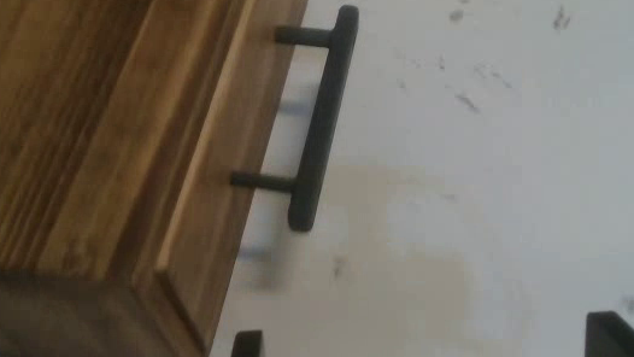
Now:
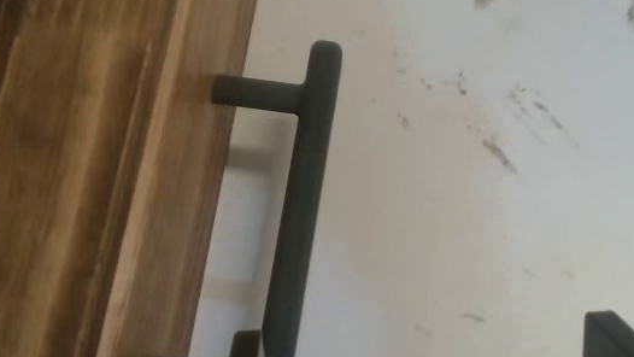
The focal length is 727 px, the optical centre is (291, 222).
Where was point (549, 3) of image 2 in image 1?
[499, 19]
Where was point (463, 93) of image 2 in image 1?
[442, 68]
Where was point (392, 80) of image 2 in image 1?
[393, 62]
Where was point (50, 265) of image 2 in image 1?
[183, 63]
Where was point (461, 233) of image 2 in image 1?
[441, 146]
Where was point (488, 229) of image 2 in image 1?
[460, 143]
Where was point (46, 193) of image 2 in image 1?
[183, 30]
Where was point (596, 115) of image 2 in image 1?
[533, 78]
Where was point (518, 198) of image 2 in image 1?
[481, 125]
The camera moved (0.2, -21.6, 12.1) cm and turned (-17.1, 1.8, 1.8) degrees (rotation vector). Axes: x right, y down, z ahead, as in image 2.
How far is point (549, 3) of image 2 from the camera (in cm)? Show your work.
Match in image 1: (499, 19)
Lens distortion: small
Corrected for the turn = (499, 19) rotated by (17.1, -1.8, -1.8) degrees = (492, -249)
Disparity in y = -249 - 3 = -252 px
Pixels from centre = -249 - 222 = -471 px
Depth = (focal length * move down - pixels from centre * move ahead) / disparity = (727 * (-21.6) - (-471) * 12.1) / (-252) = (-15703.2 - (-5699.1)) / (-252) = -10004.1 / (-252) = 39.7 cm
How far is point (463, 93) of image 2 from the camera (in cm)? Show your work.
Match in image 1: (442, 68)
Lens distortion: small
Corrected for the turn = (442, 68) rotated by (17.1, -1.8, -1.8) degrees = (426, -185)
Disparity in y = -185 - 93 = -278 px
Pixels from centre = -185 - 222 = -407 px
Depth = (focal length * move down - pixels from centre * move ahead) / disparity = (727 * (-21.6) - (-407) * 12.1) / (-278) = (-15703.2 - (-4924.7)) / (-278) = -10778.5 / (-278) = 38.8 cm
